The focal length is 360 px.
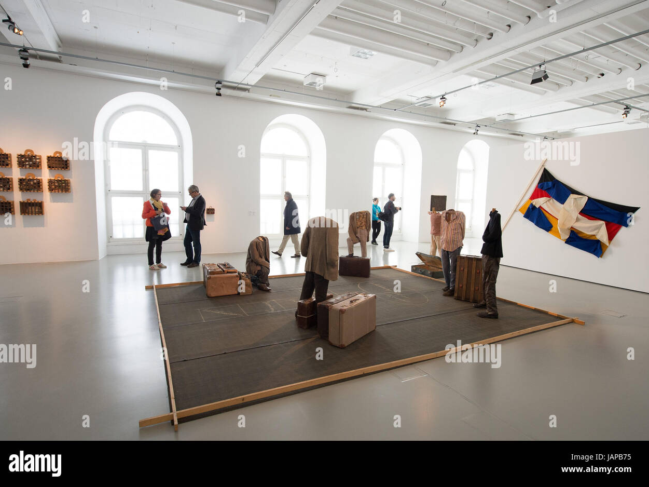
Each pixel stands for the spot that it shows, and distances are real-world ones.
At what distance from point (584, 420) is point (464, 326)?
1.91 m

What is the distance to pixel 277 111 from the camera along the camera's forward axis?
415 inches

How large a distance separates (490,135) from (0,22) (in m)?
15.6

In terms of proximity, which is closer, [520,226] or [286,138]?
[520,226]

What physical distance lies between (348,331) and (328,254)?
95 centimetres

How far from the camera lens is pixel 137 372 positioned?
10.6 feet

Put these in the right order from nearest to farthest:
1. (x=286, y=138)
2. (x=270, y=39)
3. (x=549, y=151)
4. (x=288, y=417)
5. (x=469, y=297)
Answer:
(x=288, y=417) → (x=469, y=297) → (x=270, y=39) → (x=549, y=151) → (x=286, y=138)

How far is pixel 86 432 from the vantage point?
2.38 m

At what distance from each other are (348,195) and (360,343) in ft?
27.7

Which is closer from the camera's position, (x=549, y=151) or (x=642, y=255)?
(x=642, y=255)

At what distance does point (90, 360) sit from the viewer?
3.43 m

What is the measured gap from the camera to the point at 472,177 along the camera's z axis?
16.3 m

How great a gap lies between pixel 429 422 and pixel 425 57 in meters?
7.85

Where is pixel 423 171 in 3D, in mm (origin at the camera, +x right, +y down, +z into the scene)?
(3666, -2662, 13437)

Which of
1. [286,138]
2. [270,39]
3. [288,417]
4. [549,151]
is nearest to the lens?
[288,417]

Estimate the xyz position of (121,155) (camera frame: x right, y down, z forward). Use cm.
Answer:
(-546, -236, 964)

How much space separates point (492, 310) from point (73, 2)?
8429 millimetres

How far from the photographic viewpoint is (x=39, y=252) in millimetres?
8108

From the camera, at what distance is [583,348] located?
13.3 feet

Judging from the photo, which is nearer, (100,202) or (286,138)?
(100,202)

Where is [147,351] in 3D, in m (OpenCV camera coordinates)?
(-1.81, 1.10, 3.68)

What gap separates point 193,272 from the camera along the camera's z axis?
734 centimetres
